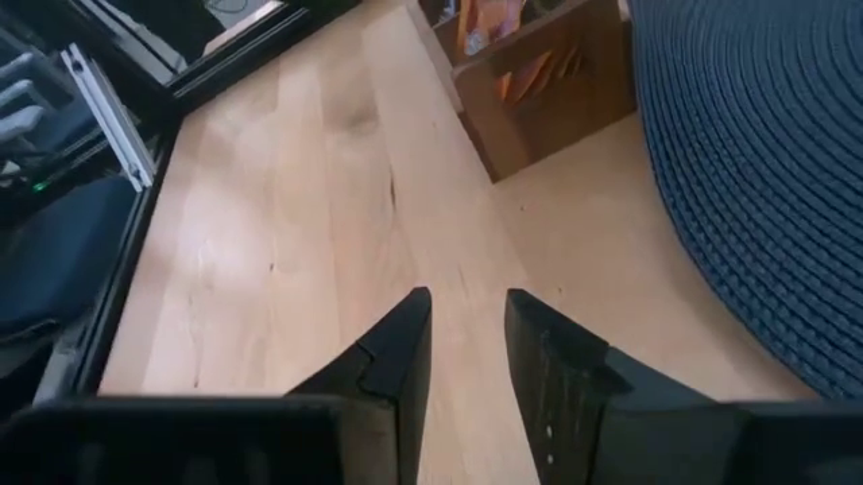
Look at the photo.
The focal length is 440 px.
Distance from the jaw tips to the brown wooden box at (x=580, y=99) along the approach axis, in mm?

114 mm

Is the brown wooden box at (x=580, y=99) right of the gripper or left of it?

right

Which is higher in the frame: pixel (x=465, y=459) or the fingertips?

the fingertips

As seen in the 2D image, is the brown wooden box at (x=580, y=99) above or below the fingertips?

above

